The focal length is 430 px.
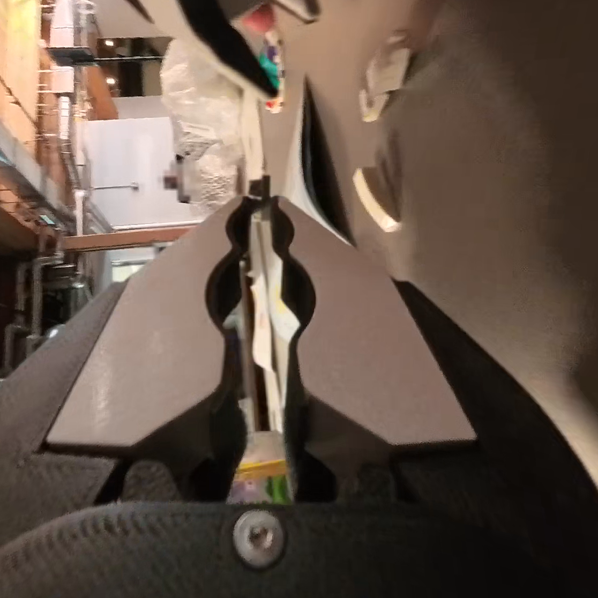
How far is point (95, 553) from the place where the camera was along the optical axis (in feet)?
0.17

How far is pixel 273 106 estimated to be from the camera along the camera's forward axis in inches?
13.39

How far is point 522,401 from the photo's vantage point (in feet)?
0.25

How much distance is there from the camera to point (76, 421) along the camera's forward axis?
2.64 inches

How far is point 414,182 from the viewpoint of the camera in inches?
5.46

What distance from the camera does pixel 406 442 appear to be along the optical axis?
69mm

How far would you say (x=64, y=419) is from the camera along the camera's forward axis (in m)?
0.07

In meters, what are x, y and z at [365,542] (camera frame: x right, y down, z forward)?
(0.007, 0.027, 0.055)

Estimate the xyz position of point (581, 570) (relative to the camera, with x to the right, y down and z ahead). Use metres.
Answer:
(0.033, 0.031, 0.059)

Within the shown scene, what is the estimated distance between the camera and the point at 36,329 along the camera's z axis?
4580mm

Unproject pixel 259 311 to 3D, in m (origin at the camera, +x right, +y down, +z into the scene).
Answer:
(-0.067, 0.013, 0.672)

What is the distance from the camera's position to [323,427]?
0.07m
